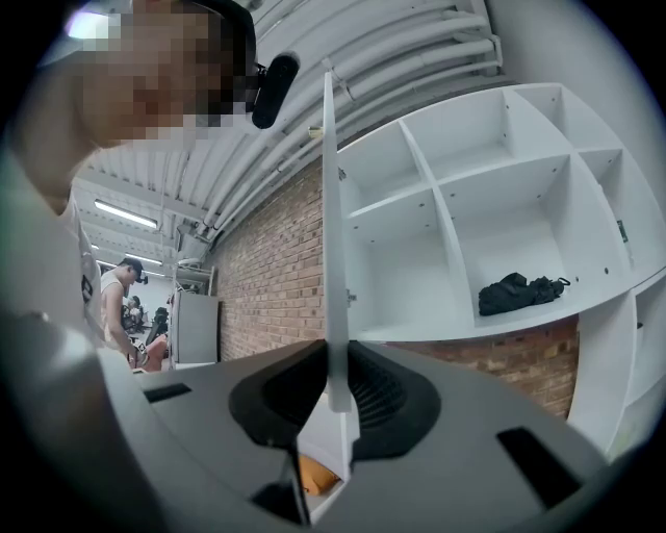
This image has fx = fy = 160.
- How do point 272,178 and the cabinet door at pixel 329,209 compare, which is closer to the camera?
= cabinet door at pixel 329,209
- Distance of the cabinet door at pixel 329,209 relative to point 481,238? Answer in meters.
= 0.54
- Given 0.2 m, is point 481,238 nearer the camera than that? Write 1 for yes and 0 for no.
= 0
